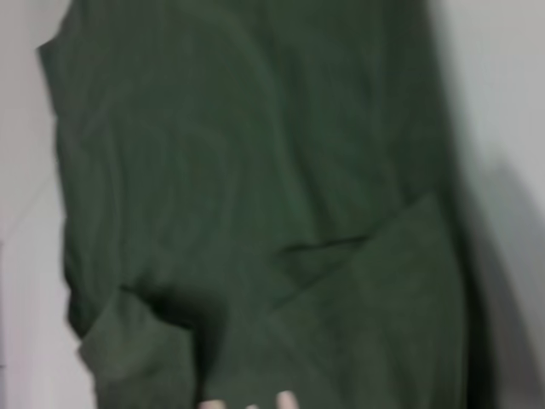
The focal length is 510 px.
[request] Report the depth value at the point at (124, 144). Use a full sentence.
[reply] Looking through the camera, the point at (124, 144) is about 47.9 cm away.
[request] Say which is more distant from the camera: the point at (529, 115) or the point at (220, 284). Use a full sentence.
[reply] Of the point at (529, 115) and the point at (220, 284), the more remote from the camera is the point at (220, 284).
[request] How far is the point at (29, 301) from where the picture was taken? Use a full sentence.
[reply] From the viewpoint of this photo, the point at (29, 301) is 72.8 cm away.
